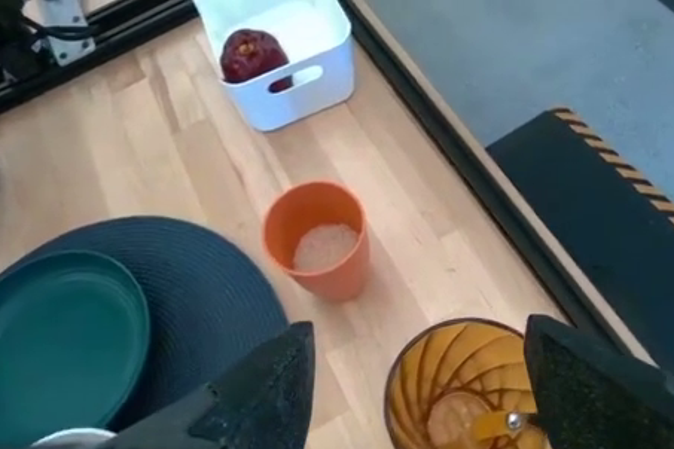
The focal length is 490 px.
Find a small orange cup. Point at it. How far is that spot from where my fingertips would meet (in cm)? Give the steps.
Where the fingertips would meet: at (416, 349), depth ≈ 10.9 cm
Small orange cup: at (317, 204), depth ≈ 40.4 cm
Ahead = object depth − fingertip depth = 40.4 − 10.9 = 29.5 cm
Right of the fingertips ≈ -5.3 cm
Down from the fingertips ≈ -7.0 cm
Distance = √(ahead² + right² + down²) = √(29.5² + (-5.3)² + (-7.0)²) = 30.8 cm
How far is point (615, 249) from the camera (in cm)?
120.6
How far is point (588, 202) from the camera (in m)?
1.26
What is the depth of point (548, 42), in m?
1.56
